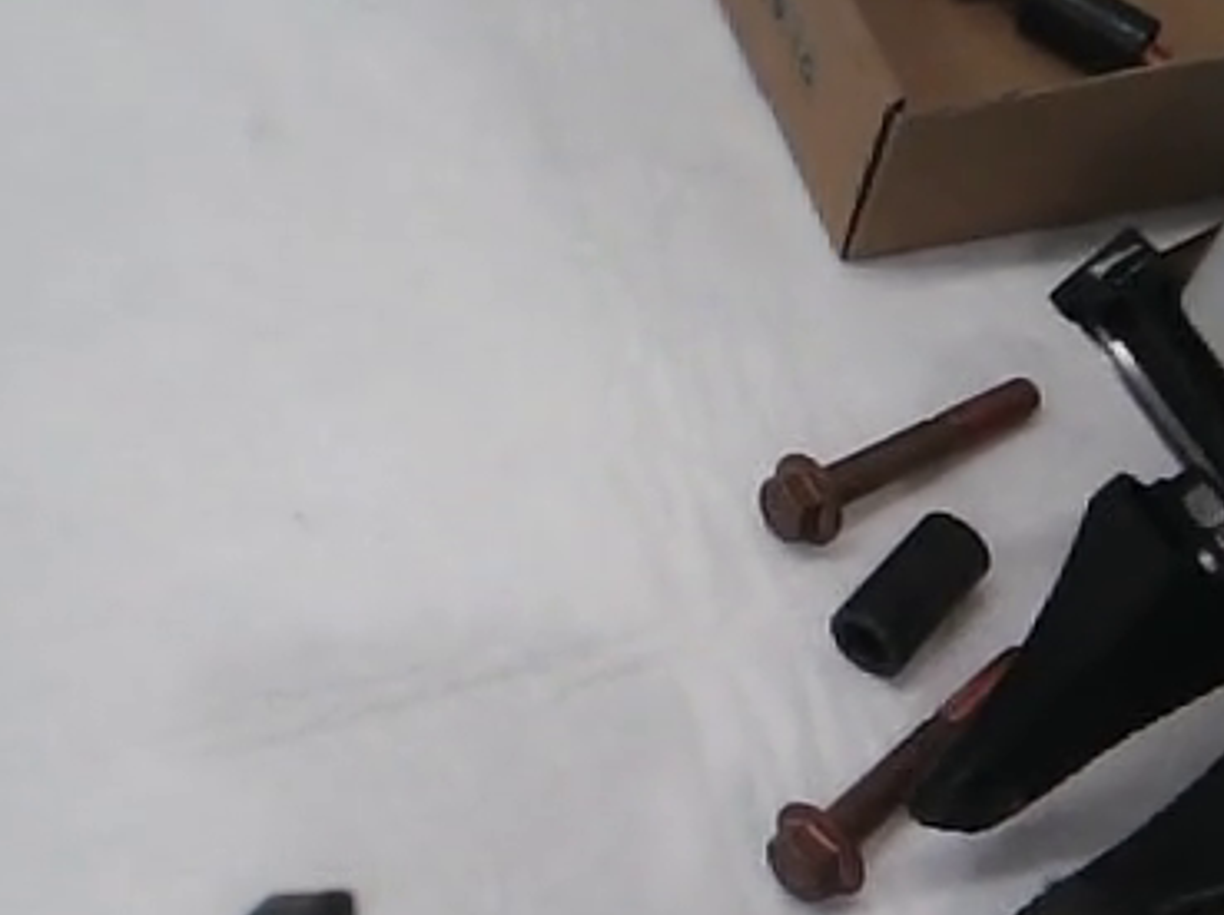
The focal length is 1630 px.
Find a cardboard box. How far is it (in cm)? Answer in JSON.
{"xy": [893, 117], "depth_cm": 35.5}
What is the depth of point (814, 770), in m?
0.323
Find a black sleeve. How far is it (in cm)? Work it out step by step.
Pixel: (910, 588)
Opposite edges: (851, 662), (970, 524)
Span in the image = √((970 − 851)² + (662 − 524)²) = 182 px
Physical span ≈ 3.9 cm
Depth = focal length × physical span ÷ span in the image = 1630 × 3.9 ÷ 182 = 34.9 cm
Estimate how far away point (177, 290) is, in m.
0.364
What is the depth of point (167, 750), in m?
0.308
